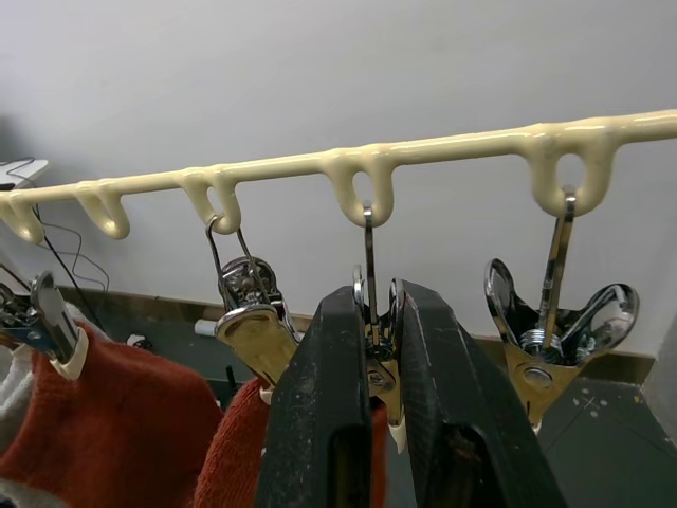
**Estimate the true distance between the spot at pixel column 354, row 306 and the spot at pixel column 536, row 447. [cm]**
That's roughly 4.0 centimetres.

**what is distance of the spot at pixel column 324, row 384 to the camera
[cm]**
It's about 6.5 centimetres away.

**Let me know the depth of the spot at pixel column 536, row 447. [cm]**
Depth: 6.0 centimetres.

